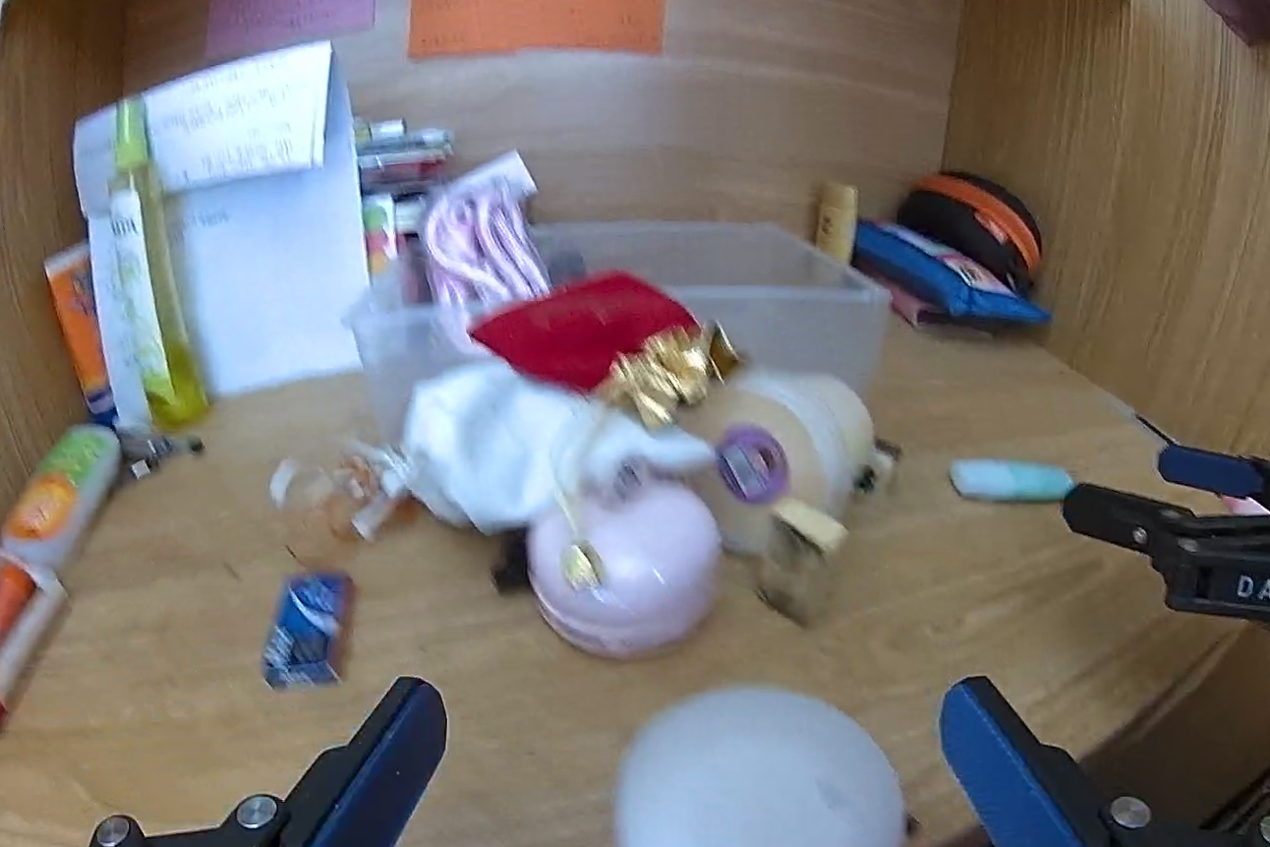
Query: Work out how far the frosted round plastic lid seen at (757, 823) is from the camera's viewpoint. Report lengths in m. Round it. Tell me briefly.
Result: Depth: 0.11 metres.
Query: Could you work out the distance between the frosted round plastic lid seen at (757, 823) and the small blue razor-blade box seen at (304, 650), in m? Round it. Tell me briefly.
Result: 0.15 metres or so.
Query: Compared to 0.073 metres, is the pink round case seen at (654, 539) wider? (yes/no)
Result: no
